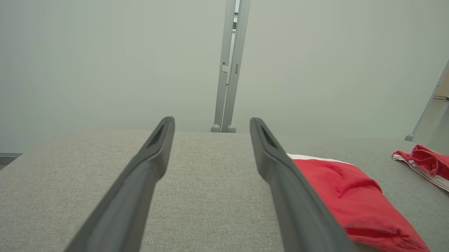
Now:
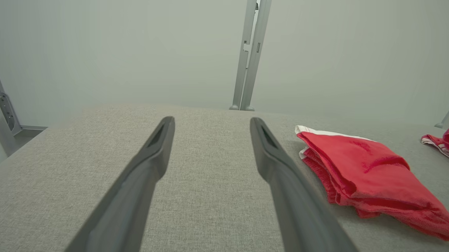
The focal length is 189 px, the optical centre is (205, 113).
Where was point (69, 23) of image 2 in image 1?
[44, 45]
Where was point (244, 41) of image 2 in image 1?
[223, 62]
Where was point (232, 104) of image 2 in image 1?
[214, 124]
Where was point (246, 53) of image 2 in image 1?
[225, 74]
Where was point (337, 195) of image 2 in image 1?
hidden
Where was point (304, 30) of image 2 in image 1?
[278, 51]
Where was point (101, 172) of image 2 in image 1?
[68, 212]
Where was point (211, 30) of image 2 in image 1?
[189, 52]
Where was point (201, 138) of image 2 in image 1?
[177, 167]
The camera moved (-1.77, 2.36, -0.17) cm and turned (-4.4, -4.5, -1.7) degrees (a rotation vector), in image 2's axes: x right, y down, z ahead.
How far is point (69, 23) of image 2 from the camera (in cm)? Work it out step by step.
Same point in image 1: (44, 45)
Lens distortion: too large to triangulate
Depth by eye: about 66.6 cm
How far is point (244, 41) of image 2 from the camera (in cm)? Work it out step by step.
Same point in image 1: (223, 62)
Lens distortion: small
Without the rotation = (223, 62) rotated by (4.4, 4.5, 1.7) degrees = (241, 46)
Parallax in y = 46 - 41 = 5 px, too small to triangulate
Depth by eye: about 69.6 cm
